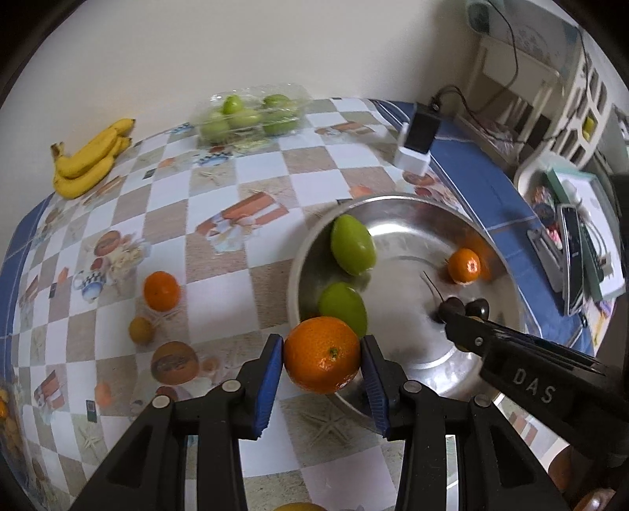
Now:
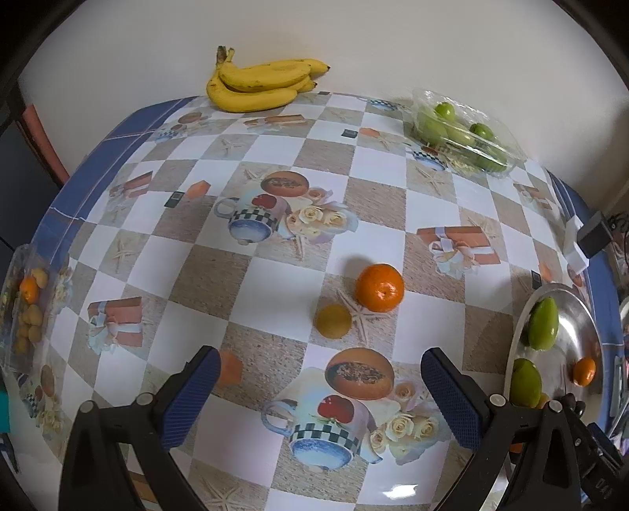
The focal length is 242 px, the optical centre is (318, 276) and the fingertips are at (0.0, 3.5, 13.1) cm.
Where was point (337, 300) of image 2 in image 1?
[144, 314]
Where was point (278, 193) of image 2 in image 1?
[103, 254]
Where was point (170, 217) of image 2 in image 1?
[53, 305]
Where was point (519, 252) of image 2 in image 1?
[316, 191]
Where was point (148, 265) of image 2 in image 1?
[51, 346]
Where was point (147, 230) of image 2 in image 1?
[45, 321]
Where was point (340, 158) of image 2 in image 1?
[141, 200]
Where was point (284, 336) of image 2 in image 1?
[123, 355]
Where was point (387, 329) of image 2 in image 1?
[182, 321]
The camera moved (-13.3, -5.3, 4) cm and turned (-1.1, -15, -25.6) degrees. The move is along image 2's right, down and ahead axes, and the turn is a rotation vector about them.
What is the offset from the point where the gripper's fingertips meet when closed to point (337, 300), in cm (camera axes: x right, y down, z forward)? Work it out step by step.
In image 1: (144, 314)
Lens distortion: too large to triangulate
Estimated depth: about 19.5 cm
Right of the camera = (x - centre x) * depth / focal length = (337 - 318) * 19.5 / 242 = 1.5 cm
Down from the camera = (y - centre y) * depth / focal length = (300 - 276) * 19.5 / 242 = 1.9 cm
Offset = (right, down, depth) - fingertips = (1.5, 1.9, 19.5) - (0.0, 3.5, 13.1) = (1.5, -1.6, 6.4) cm
Between the fingers? no
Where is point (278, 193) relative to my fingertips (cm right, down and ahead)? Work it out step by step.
In image 1: (103, 254)
Lens distortion: too large to triangulate
Estimated depth: about 24.1 cm
Right of the camera: about -4.2 cm
Down from the camera: about -8.7 cm
Offset = (right, down, depth) - fingertips = (-4.2, -8.7, 24.1) - (0.0, 3.5, 13.1) = (-4.2, -12.2, 11.0) cm
Between the fingers? no
